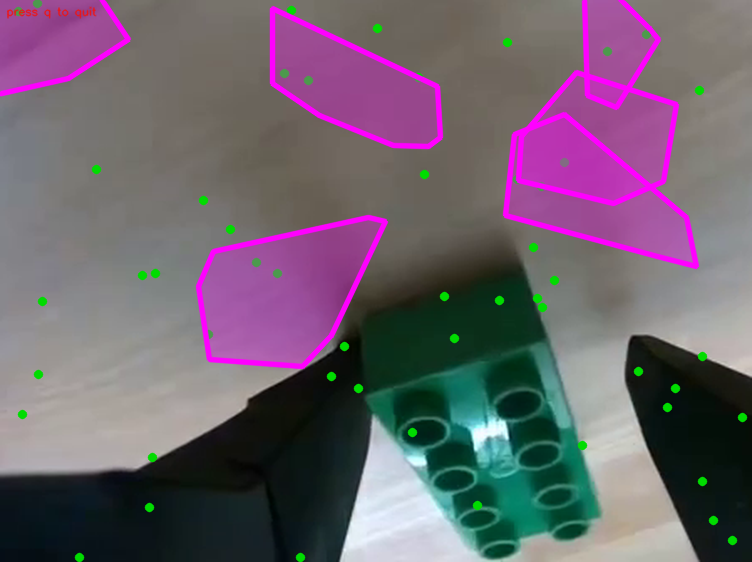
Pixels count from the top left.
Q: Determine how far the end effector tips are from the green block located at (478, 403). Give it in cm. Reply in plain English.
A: The green block located at (478, 403) is 1.9 centimeters away.
